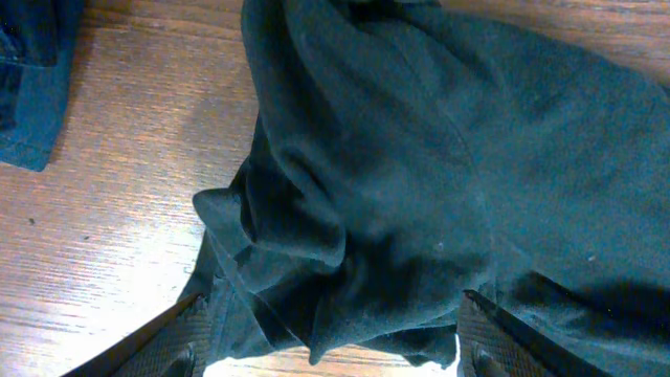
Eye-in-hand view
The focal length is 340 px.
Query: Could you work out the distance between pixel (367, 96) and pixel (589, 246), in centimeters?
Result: 12.0
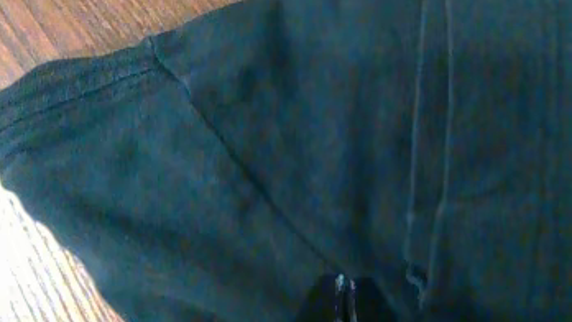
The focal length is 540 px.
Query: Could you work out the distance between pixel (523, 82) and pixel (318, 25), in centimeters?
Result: 5.3
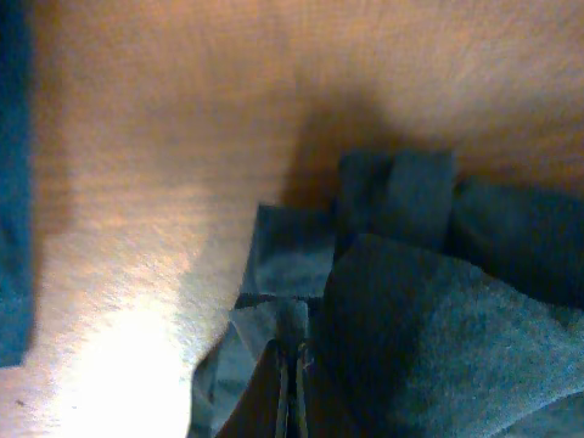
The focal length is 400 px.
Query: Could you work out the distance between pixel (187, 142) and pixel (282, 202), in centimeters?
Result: 4.8
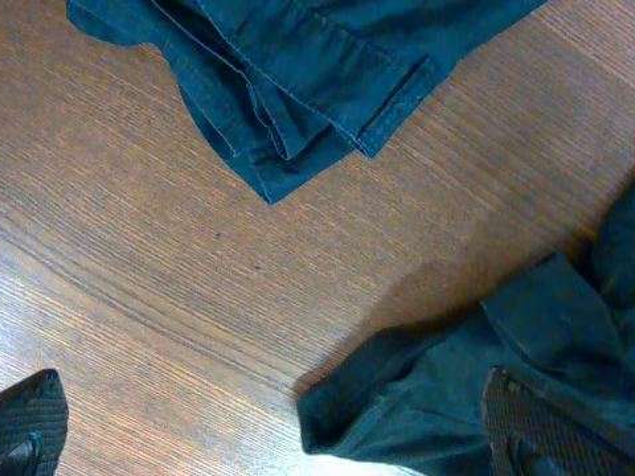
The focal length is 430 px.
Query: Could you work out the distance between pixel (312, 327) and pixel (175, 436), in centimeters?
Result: 11.0
